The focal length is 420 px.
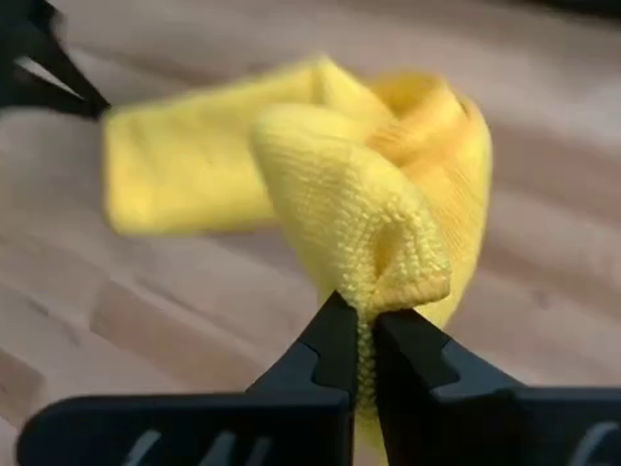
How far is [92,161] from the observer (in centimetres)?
29.9

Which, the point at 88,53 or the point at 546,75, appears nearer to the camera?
the point at 546,75

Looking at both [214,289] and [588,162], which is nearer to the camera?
[588,162]

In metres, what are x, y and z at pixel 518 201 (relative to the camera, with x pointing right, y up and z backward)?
(0.111, 0.017, -0.220)

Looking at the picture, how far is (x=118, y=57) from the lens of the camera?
299 millimetres

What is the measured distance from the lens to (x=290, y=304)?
25.2 cm

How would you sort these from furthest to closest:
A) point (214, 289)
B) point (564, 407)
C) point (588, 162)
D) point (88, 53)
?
point (88, 53) → point (214, 289) → point (588, 162) → point (564, 407)

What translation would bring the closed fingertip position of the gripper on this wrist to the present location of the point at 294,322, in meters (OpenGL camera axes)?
(-0.023, -0.035, -0.142)

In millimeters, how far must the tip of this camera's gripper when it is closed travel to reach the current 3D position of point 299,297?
145

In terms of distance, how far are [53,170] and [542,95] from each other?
0.325m

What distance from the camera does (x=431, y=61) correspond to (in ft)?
0.779

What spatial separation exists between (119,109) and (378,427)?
0.285 metres

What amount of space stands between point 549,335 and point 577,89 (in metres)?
0.130

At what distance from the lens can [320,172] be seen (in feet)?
0.360

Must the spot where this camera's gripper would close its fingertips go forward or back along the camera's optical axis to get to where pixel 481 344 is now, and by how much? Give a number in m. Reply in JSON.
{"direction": "forward", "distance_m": 0.112}

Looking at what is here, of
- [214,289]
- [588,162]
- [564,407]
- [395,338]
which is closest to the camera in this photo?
[564,407]

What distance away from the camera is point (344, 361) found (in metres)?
0.067

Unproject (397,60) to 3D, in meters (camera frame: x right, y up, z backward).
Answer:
(0.051, 0.101, -0.243)

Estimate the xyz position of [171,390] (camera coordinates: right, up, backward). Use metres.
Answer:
(-0.089, -0.101, -0.271)

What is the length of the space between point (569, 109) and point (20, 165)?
36.9 cm

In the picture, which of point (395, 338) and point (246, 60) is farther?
point (246, 60)

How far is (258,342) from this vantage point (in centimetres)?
25.6

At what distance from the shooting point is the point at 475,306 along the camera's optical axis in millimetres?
223

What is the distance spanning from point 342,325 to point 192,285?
0.207 meters

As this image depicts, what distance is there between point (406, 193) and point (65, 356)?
0.960 ft

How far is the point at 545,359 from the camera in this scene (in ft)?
0.693

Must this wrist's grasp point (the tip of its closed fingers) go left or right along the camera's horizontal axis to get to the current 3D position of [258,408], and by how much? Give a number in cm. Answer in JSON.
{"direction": "left", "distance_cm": 1.8}
